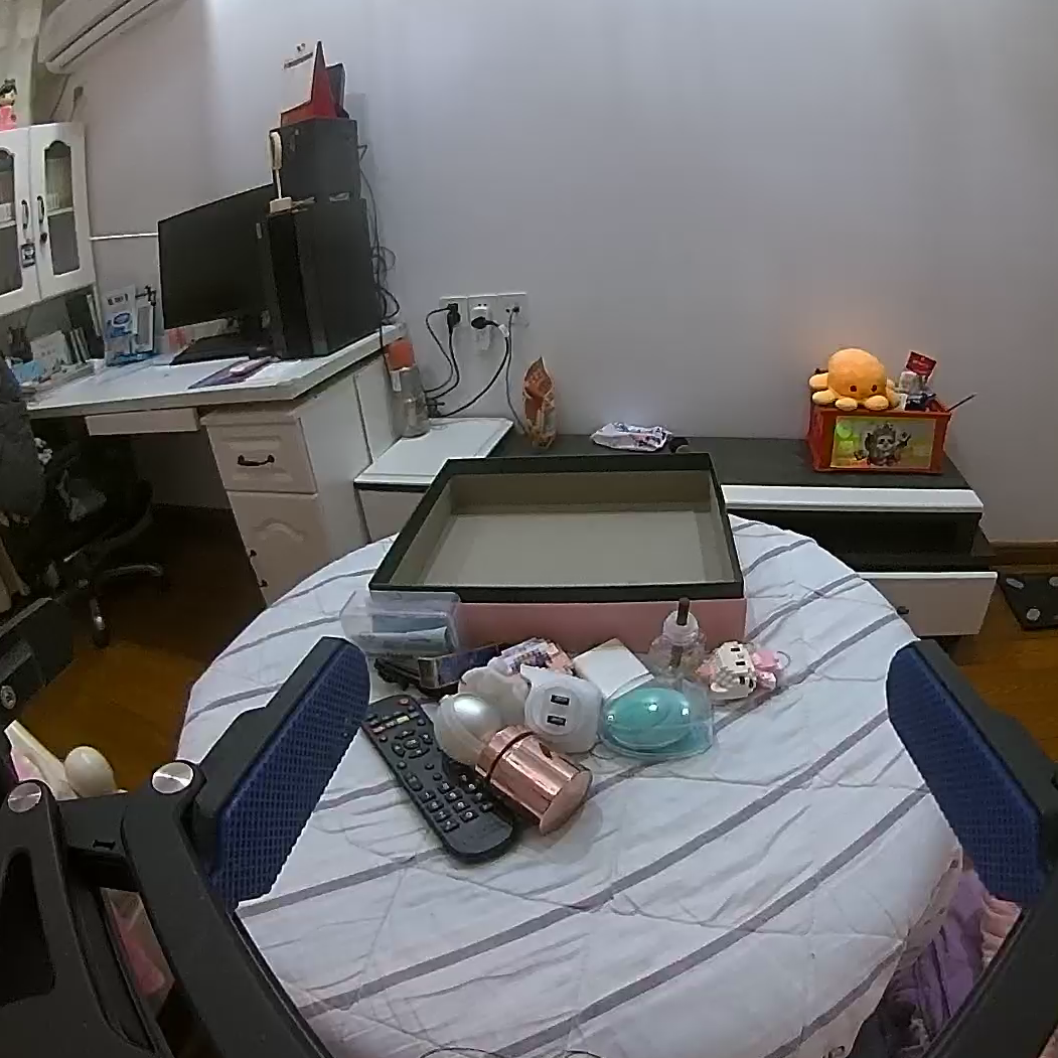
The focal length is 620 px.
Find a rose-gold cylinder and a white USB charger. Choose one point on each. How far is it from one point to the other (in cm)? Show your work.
Rose-gold cylinder: at (536, 773), depth ~ 31.0 cm
White USB charger: at (561, 713), depth ~ 33.9 cm
Gap in the image plane ~ 2.9 cm
Depth gap = 33.9 - 31.0 = 2.9 cm
Total distance = sqrt(gap in the image plane**2 + depth gap**2) = sqrt(2.9**2 + 2.9**2) = 4.1 cm
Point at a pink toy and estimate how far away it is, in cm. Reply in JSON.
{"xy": [742, 667], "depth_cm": 39.3}
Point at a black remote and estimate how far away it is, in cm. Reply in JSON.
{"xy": [435, 773], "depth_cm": 33.0}
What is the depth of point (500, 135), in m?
1.383
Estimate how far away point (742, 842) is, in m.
0.290
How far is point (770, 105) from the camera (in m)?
1.278
